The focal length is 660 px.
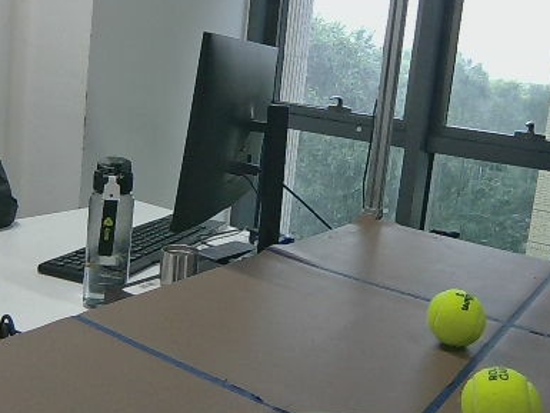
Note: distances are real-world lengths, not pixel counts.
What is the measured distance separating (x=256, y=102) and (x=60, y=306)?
1.736 ft

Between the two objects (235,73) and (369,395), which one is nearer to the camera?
(369,395)

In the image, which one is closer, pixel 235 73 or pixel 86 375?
pixel 86 375

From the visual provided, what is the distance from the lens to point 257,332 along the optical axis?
789 mm

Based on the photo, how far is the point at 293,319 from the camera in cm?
83.9

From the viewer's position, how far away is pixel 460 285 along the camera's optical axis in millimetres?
1046

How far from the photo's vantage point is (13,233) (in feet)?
4.648

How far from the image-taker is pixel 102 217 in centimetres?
102.8

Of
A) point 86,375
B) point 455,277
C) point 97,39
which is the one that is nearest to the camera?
point 86,375

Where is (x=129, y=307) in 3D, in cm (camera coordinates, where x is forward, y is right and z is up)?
(81.9, -17.6, -12.2)

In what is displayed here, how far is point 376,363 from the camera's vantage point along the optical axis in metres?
0.740

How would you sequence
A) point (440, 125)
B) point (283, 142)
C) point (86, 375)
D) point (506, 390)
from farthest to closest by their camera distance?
1. point (440, 125)
2. point (283, 142)
3. point (86, 375)
4. point (506, 390)

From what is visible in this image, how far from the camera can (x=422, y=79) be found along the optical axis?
2.778 meters

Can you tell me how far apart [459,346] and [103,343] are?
0.407 meters

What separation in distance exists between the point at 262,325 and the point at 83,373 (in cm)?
23.3

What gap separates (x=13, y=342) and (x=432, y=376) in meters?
0.439

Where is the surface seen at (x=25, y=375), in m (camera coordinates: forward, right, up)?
(0.637, -0.233, -0.157)

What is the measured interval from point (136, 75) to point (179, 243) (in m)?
1.301

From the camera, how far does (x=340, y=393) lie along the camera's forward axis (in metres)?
0.668

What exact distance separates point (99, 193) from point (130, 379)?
0.439m

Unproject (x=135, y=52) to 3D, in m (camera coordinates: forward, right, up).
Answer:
(2.494, -0.531, 0.585)

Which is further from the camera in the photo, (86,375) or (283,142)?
(283,142)

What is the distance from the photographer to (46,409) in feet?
1.918
